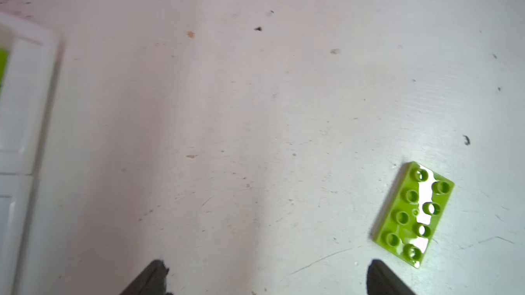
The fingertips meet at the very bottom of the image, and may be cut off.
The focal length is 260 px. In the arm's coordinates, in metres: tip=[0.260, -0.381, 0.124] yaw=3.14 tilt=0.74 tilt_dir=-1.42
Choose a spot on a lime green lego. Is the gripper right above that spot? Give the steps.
Lime green lego: pixel (416, 209)
Going straight down, the gripper lands at: (284, 239)
Gap right in the image ≈ 0.096 m
Gap up in the image ≈ 0.021 m
Image right, in the arm's axes = (cos(yaw), sin(yaw)) = (cos(3.14), sin(3.14)) = (-1.000, 0.002)
Image up, in the arm's axes = (-sin(yaw), cos(yaw)) = (-0.002, -1.000)
Move = gap right × image right + gap up × image up = 0.096 × (-1.000, 0.002) + 0.021 × (-0.002, -1.000) = (-0.096, -0.021) m
Goal = tip + move = (0.260, -0.381) + (-0.096, -0.021) = (0.164, -0.402) m
Distance to move = √((-0.096)² + (-0.021)²) = 0.098 m
Lined up (within 0.02 m)? 0.098 ≥ 0.02, so no
